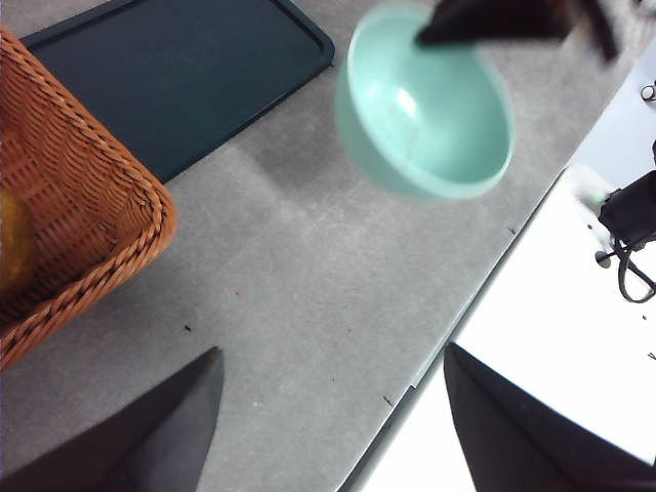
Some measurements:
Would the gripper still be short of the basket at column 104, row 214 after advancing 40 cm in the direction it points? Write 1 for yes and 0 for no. 0
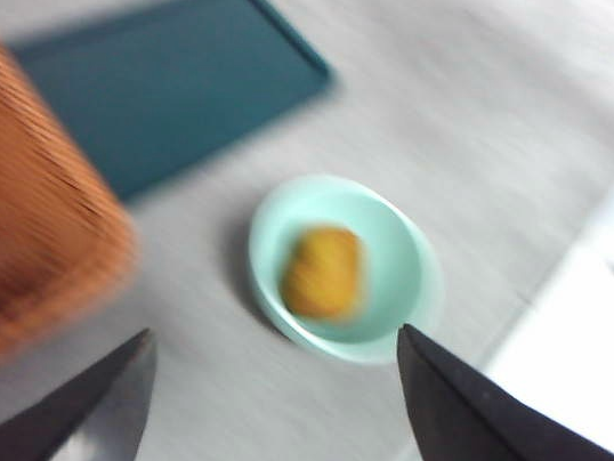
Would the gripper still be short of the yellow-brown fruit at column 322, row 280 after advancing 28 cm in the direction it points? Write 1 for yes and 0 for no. 0
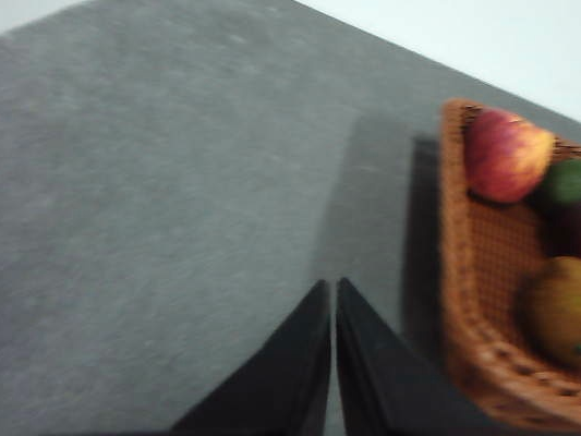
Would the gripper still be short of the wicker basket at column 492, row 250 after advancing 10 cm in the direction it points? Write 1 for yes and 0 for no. 1
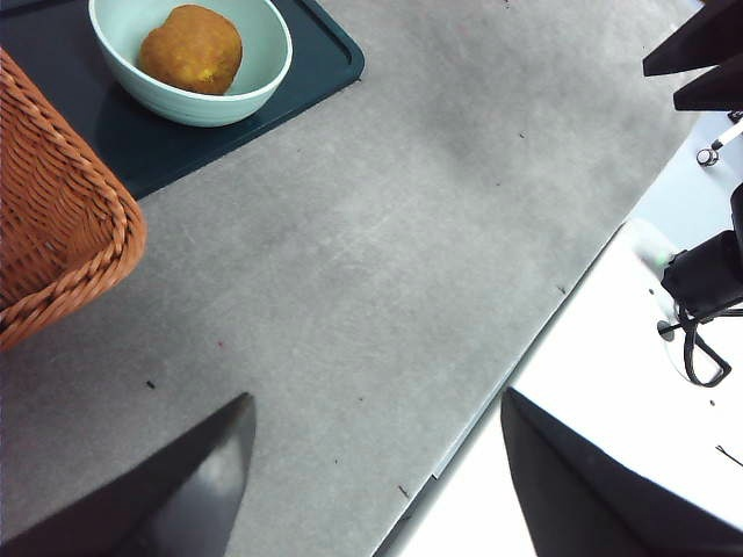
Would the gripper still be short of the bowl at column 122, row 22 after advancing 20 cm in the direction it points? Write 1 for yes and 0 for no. 1
